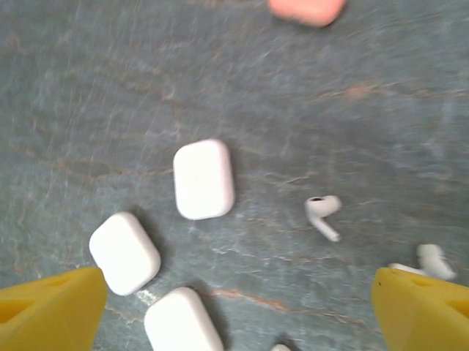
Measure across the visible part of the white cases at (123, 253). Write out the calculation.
Physical size ~ 5.8 cm
Endpoints: (103, 222), (144, 285)
Apparent size = sqrt((144 - 103)**2 + (285 - 222)**2) = 75 px
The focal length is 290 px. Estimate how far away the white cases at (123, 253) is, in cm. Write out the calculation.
Depth = focal length * physical size / apparent size = 290 * 5.8 / 75 = 22.4 cm
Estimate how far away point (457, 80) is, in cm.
20.1
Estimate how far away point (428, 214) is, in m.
0.187
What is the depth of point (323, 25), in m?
0.228
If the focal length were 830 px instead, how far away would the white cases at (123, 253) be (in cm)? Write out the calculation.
Depth = focal length * physical size / apparent size = 830 * 5.8 / 75 = 64.2 cm
